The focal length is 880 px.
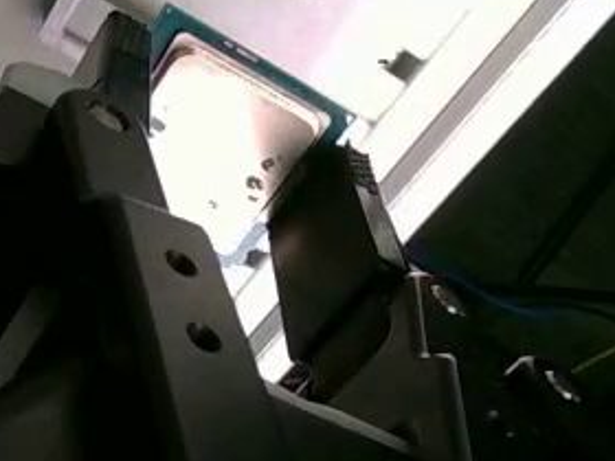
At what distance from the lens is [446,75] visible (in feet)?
0.90

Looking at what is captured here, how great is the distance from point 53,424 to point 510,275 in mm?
1343

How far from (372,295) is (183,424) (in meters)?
0.07

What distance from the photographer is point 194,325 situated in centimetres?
8.5

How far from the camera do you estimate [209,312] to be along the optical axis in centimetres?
8.8

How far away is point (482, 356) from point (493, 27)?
0.17 m

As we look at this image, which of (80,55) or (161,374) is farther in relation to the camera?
(80,55)

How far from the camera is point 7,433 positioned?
7.0 centimetres

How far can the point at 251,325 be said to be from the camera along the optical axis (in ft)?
1.04

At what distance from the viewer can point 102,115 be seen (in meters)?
0.11

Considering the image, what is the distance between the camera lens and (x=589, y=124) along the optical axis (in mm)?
1261

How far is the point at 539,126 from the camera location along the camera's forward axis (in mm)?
1253

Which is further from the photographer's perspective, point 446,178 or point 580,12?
point 446,178

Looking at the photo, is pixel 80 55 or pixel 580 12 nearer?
pixel 80 55

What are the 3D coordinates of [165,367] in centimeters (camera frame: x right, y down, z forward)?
(-1.3, 1.2, 7.6)

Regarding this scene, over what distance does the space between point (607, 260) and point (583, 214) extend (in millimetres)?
99

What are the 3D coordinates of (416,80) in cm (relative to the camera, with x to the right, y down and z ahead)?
(3.2, -4.5, 27.3)

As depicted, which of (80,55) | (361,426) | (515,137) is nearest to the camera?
(361,426)

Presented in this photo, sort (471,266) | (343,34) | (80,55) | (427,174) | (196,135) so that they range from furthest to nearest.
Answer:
(471,266), (427,174), (343,34), (80,55), (196,135)

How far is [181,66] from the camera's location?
14.5 cm

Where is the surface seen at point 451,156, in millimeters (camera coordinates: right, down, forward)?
(44, -23, 288)

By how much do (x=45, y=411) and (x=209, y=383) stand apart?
0.01 meters
